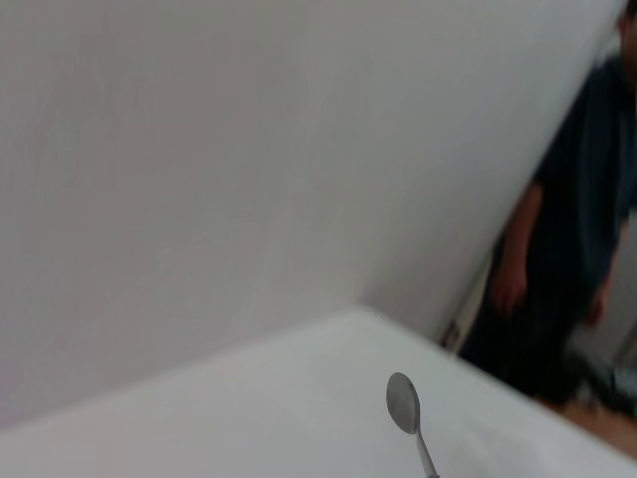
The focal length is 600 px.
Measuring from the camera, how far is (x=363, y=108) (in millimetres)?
592

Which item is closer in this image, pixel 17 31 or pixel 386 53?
pixel 17 31

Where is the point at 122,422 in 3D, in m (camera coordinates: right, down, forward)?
(-0.141, 0.135, 0.456)

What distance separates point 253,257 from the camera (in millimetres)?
562

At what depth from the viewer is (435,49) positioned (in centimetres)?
65.5

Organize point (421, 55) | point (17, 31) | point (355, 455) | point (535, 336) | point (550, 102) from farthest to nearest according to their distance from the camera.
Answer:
point (535, 336), point (550, 102), point (421, 55), point (355, 455), point (17, 31)

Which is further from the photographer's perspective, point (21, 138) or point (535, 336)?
point (535, 336)

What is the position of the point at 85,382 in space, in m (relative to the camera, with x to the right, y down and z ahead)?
(-0.167, 0.104, 0.450)

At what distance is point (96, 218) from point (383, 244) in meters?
0.533

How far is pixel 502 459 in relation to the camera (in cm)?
63.9

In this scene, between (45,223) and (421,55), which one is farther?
(421,55)

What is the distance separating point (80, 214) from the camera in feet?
1.181

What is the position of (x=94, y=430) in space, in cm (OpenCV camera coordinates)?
(-15.5, 13.5, 43.6)

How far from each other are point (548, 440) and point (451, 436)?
16.8cm

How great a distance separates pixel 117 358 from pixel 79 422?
53mm

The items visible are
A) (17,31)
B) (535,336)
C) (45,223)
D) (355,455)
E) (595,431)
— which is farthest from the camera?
(595,431)

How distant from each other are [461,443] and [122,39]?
0.516m

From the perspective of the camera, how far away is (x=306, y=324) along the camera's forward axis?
760mm

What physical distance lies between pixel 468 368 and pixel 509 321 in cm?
93.9

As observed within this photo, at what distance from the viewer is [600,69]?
4.455 feet

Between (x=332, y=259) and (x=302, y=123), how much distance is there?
0.248 metres

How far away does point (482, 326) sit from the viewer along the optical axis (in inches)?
70.87

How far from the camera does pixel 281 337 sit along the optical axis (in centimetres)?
70.3
